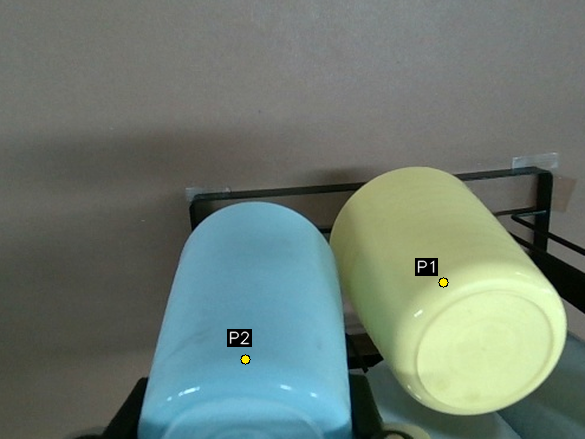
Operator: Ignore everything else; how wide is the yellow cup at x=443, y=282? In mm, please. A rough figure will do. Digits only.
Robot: 58
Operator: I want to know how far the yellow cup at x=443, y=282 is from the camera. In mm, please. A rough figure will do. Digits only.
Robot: 135
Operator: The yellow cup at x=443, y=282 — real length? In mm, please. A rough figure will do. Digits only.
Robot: 100
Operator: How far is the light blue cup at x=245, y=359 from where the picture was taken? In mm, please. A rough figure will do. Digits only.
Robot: 118
